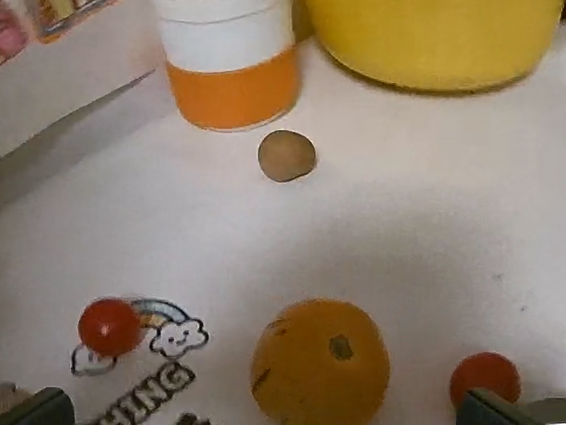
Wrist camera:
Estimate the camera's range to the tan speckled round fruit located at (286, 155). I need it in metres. The tan speckled round fruit located at (286, 155) sits 0.303 metres from the camera.
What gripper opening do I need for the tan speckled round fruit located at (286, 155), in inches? The physical width of the tan speckled round fruit located at (286, 155) comes out to 1.2 inches.
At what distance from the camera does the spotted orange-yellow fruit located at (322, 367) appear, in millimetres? The estimated depth of the spotted orange-yellow fruit located at (322, 367) from the camera is 181 millimetres.
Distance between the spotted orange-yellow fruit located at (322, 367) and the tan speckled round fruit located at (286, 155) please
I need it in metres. The actual distance between the spotted orange-yellow fruit located at (322, 367) and the tan speckled round fruit located at (286, 155) is close to 0.148 metres.
